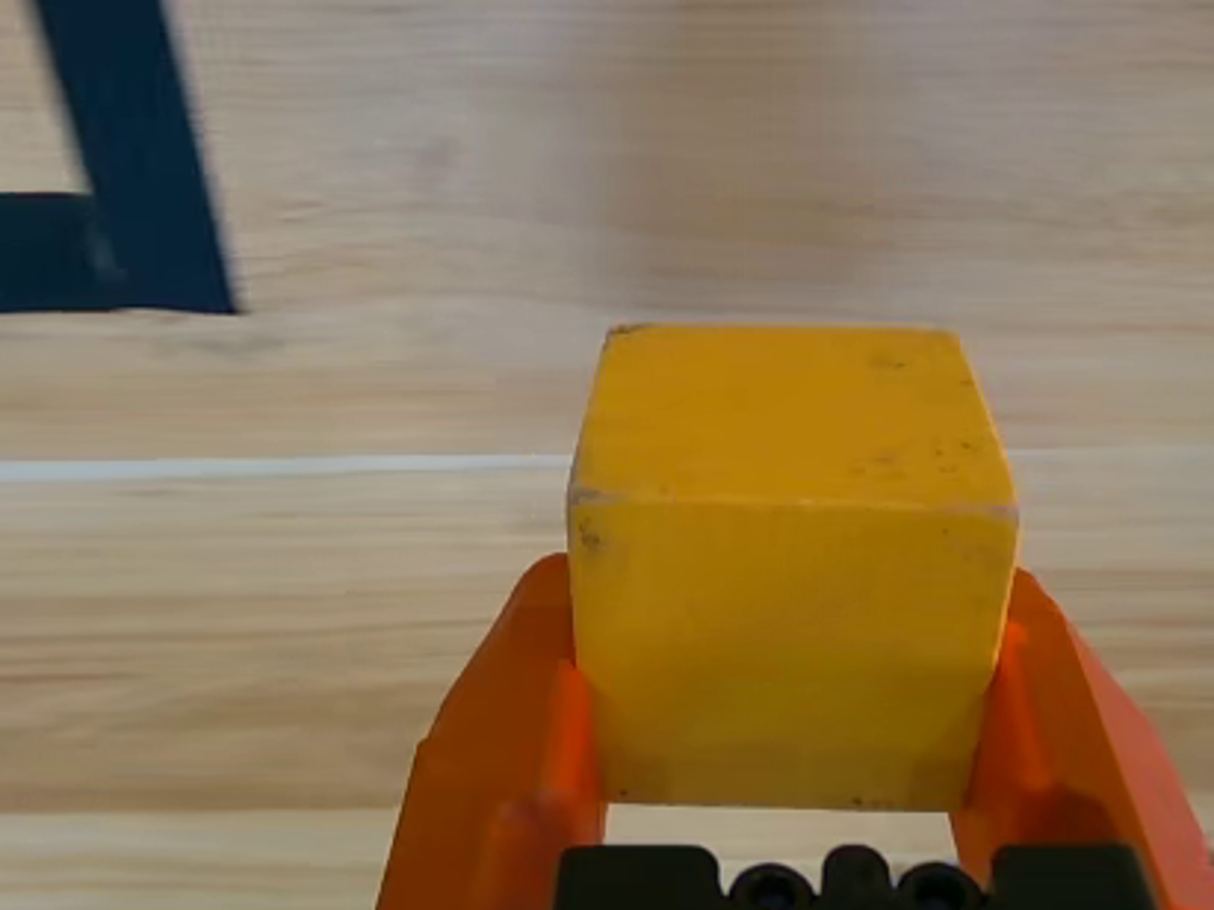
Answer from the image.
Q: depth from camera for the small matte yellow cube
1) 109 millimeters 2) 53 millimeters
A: 1) 109 millimeters
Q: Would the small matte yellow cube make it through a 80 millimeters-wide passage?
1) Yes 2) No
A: 1) Yes
